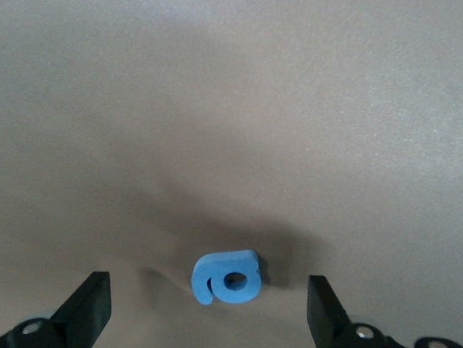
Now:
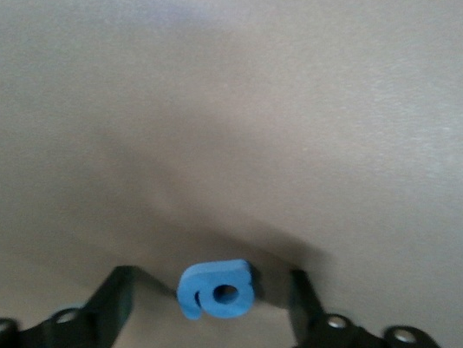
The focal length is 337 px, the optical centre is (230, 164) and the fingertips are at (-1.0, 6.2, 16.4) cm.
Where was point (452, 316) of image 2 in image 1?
[444, 303]
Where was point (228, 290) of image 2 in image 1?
[237, 277]
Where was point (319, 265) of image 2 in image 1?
[321, 255]
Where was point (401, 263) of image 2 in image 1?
[396, 254]
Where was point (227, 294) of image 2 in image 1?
[237, 281]
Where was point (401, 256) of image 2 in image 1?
[395, 247]
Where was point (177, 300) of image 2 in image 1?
[191, 287]
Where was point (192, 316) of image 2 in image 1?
[204, 301]
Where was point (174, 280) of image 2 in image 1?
[187, 269]
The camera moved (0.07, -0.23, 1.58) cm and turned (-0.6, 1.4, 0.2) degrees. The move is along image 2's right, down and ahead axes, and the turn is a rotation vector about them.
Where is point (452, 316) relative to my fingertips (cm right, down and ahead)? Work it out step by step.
Match in image 1: (444, 303)
Lens distortion: small
Corrected for the turn = (444, 303) rotated by (0.6, -1.4, -0.2) degrees = (432, 296)
Disparity in x = 432 − 452 = -20 px
Pixels from centre = 432 − 230 = 202 px
Depth = (focal length × move right − pixels from centre × move ahead) ÷ disparity = (337 × 0.07 − 202 × 1.58) ÷ (-20) = (23.59 − 319.16) ÷ (-20) = -295.57 ÷ (-20) = 14.8 cm
Right of the camera = (x − centre x) × depth ÷ focal length = (452 − 230) × 14.8 ÷ 337 = 9.7 cm
Down from the camera = (y − centre y) × depth ÷ focal length = (316 − 164) × 14.8 ÷ 337 = 6.7 cm
From the fingertips = (right, down, depth) − fingertips = (9.7, 6.7, 14.8) − (-1.0, 6.2, 16.4) = (10.7, 0.5, -1.6) cm
Would the fingertips close on that exact spot? no
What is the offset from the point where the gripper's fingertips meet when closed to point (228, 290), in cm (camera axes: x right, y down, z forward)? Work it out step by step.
Match in image 1: (237, 277)
Lens distortion: small
Corrected for the turn = (237, 277) rotated by (0.6, -1.4, -0.2) degrees = (229, 273)
Disparity in y = 273 − 290 = -17 px
Pixels from centre = 273 − 164 = 109 px
Depth = (focal length × move down − pixels from centre × move ahead) ÷ disparity = (337 × (-0.23) − 109 × 1.58) ÷ (-17) = (-77.51 − 172.22) ÷ (-17) = -249.73 ÷ (-17) = 14.7 cm
Right of the camera = (x − centre x) × depth ÷ focal length = (228 − 230) × 14.7 ÷ 337 = -0.1 cm
Down from the camera = (y − centre y) × depth ÷ focal length = (290 − 164) × 14.7 ÷ 337 = 5.5 cm
From the fingertips = (right, down, depth) − fingertips = (-0.1, 5.5, 14.7) − (-1.0, 6.2, 16.4) = (0.9, -0.7, -1.7) cm
Would the fingertips close on that exact spot? yes
